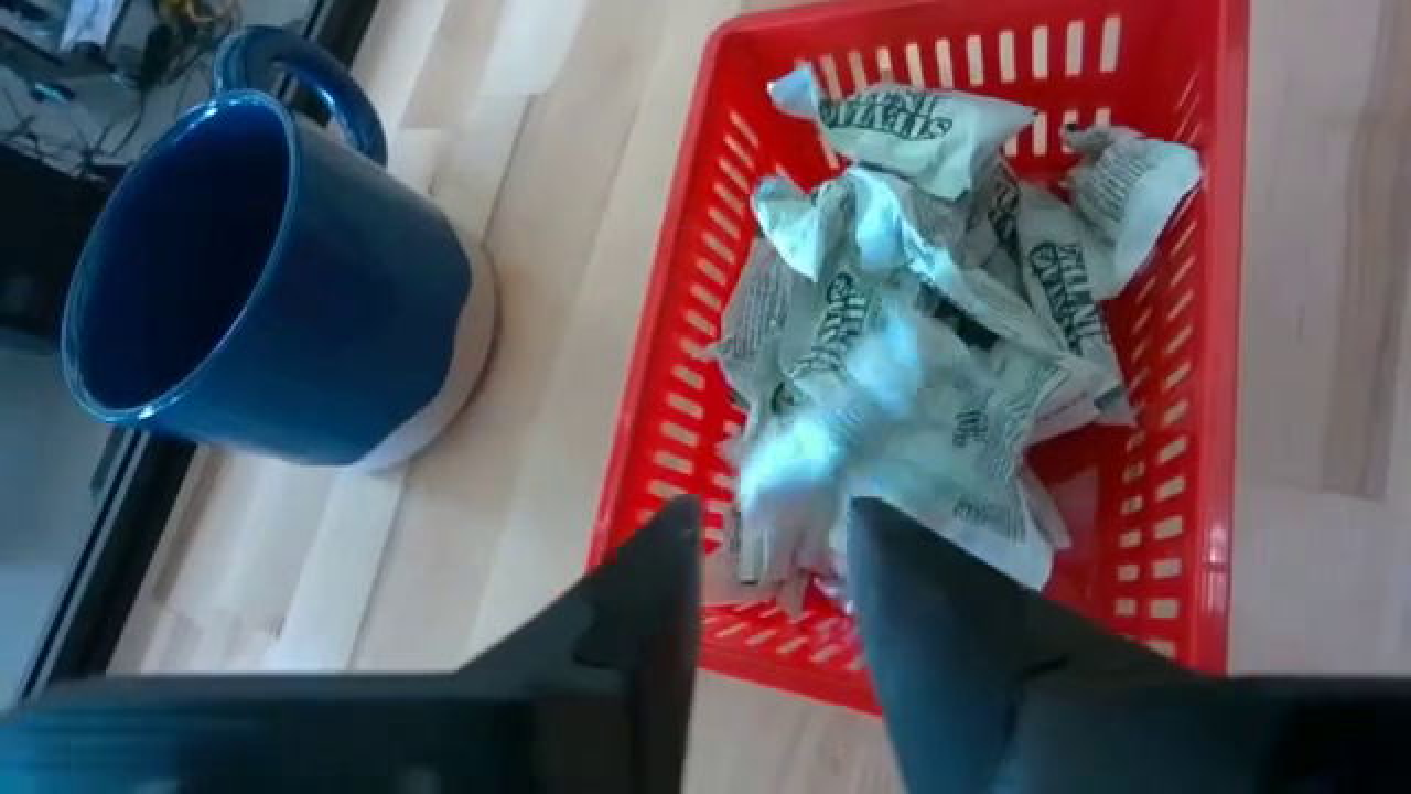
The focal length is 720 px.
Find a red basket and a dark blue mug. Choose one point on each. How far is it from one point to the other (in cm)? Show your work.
Red basket: at (1134, 62), depth ~ 15.6 cm
Dark blue mug: at (281, 307), depth ~ 18.7 cm
Offset across the image ~ 21.3 cm
Depth offset = 18.7 - 15.6 = 3.1 cm
Straight-line distance = sqrt(offset across the image**2 + depth offset**2) = sqrt(21.3**2 + 3.1**2) = 21.5 cm
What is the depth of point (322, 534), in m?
0.268
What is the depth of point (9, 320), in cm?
184.0
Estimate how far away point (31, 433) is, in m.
2.040
